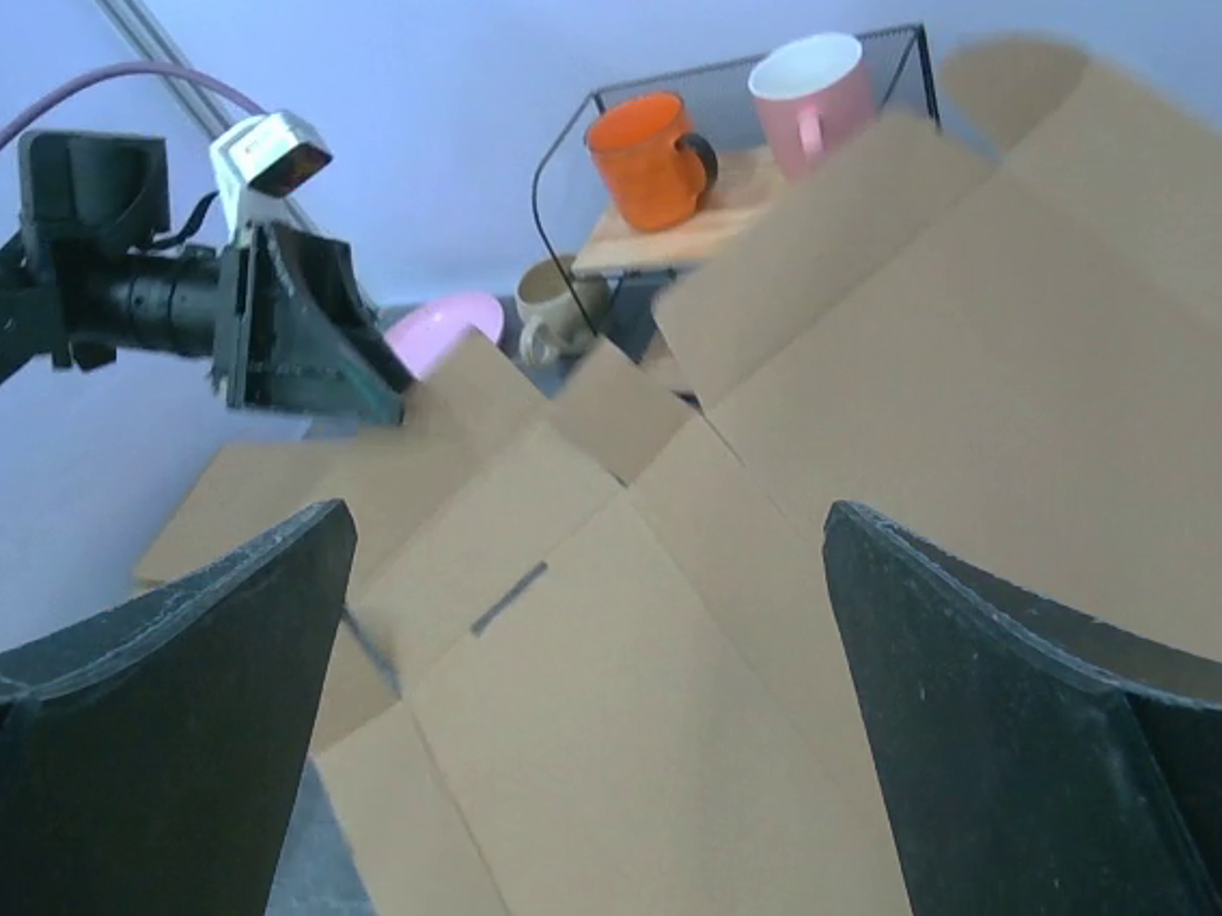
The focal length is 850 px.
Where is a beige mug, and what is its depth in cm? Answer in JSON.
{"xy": [552, 322], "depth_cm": 86.8}
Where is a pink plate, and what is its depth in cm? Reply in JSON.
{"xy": [429, 332], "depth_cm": 106.4}
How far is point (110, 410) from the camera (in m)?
0.92
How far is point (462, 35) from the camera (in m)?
0.83
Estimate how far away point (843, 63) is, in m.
0.59
